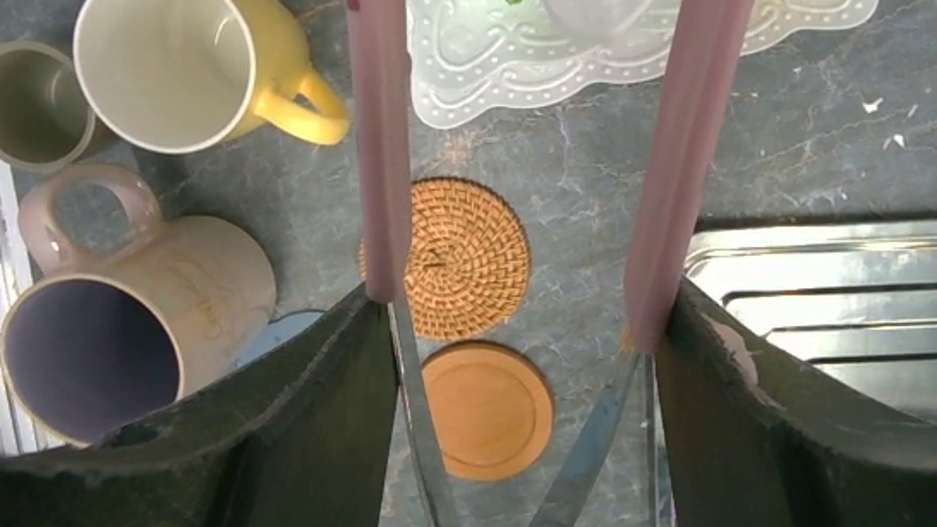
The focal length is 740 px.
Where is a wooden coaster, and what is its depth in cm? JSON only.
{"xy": [489, 407], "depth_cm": 44.8}
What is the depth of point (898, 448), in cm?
6.4
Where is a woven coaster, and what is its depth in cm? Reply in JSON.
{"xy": [459, 258], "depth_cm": 43.1}
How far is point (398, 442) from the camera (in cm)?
46.5
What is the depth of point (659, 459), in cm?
45.3
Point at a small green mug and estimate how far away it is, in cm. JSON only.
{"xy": [30, 103], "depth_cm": 39.9}
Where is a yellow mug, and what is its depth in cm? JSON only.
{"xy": [169, 60], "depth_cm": 36.2}
